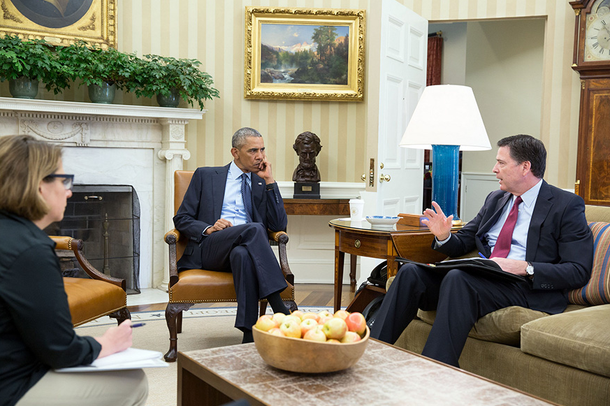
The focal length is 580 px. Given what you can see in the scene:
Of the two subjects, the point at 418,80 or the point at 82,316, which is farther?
the point at 418,80

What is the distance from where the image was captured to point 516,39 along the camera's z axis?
673cm

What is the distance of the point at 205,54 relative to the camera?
16.3 ft

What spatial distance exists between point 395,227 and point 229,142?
2241mm

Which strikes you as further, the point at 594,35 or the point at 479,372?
the point at 594,35

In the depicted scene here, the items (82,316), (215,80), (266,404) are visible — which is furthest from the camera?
(215,80)

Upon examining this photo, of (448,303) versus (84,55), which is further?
(84,55)

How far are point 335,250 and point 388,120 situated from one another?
1425 millimetres

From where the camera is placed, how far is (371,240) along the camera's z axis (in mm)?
3139

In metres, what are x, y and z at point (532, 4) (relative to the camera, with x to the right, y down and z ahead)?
(1.92, -1.67, 4.88)

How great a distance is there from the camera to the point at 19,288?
1264mm

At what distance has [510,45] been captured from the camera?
6.82 meters

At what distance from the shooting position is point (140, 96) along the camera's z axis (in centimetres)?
480

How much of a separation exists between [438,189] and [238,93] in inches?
92.2

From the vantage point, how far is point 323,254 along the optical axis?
5.17 meters

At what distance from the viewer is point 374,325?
2496 millimetres

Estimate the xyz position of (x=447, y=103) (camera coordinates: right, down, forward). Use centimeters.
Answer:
(81, -57, 330)

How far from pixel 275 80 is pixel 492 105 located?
3299mm

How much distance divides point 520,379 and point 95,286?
6.40 ft

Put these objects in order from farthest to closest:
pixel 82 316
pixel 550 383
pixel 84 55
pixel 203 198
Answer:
pixel 84 55, pixel 203 198, pixel 82 316, pixel 550 383

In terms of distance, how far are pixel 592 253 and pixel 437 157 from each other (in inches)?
43.5

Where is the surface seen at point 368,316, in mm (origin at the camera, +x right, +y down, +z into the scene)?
(317, 568, 2887)

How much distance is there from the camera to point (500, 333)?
91.7 inches
